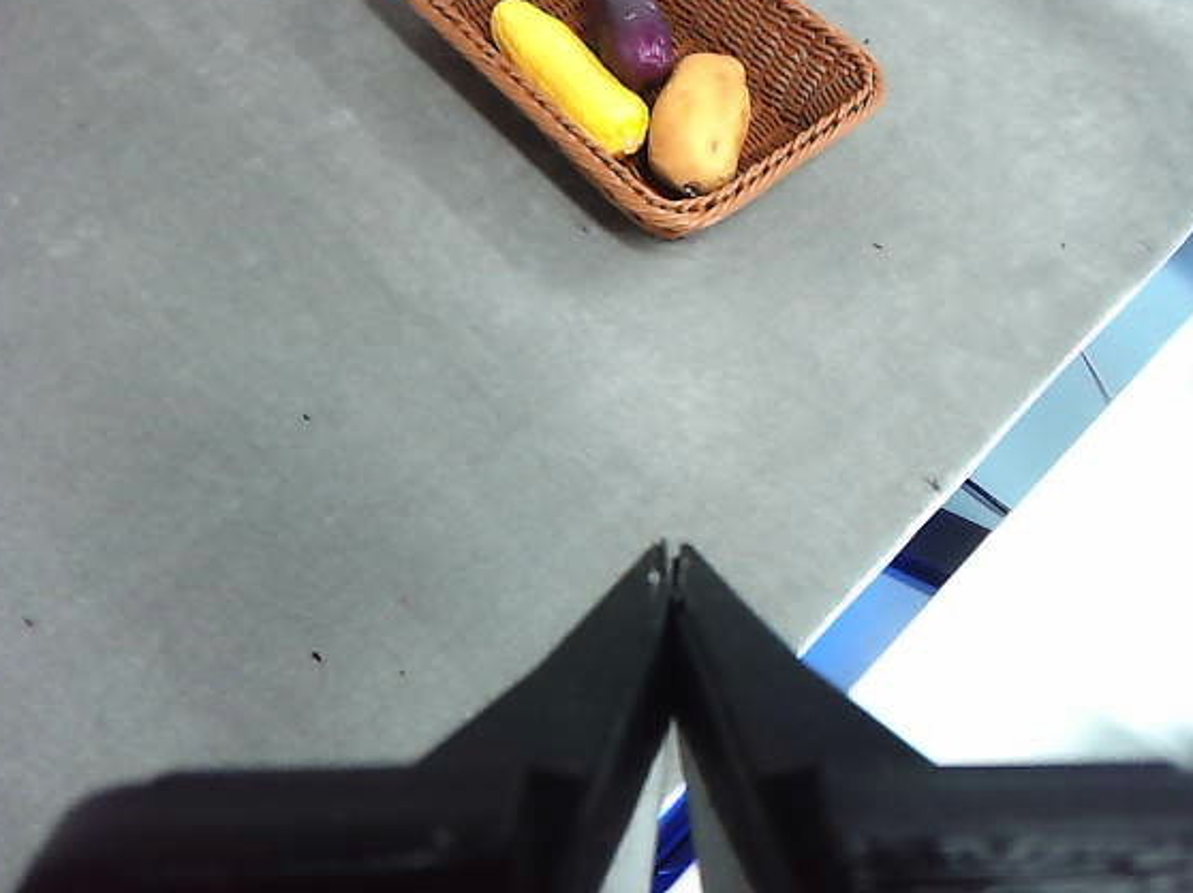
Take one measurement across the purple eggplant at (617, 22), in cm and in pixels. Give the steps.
Physical span ≈ 4.3 cm
Edges: (595, 36), (653, 0)
Apparent span = sqrt((653 - 595)^2 + (36 - 0)^2) = 68 px
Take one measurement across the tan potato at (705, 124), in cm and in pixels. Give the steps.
Physical span ≈ 5.6 cm
Edges: (653, 116), (746, 131)
Apparent span = sqrt((746 - 653)^2 + (131 - 116)^2) = 94 px
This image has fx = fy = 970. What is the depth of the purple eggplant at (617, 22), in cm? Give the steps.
Distance from the camera = focal length * physical span / apparent span = 970 * 4.3 / 68 = 61.3 cm
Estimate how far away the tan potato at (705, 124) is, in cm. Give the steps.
Distance from the camera = focal length * physical span / apparent span = 970 * 5.6 / 94 = 57.8 cm
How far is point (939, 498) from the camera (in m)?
0.516
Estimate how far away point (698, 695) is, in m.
0.098
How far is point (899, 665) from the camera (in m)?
0.479
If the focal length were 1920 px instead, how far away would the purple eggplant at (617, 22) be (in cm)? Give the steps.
Distance from the camera = focal length * physical span / apparent span = 1920 * 4.3 / 68 = 121.4 cm
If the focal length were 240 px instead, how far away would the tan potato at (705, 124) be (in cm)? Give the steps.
Distance from the camera = focal length * physical span / apparent span = 240 * 5.6 / 94 = 14.3 cm
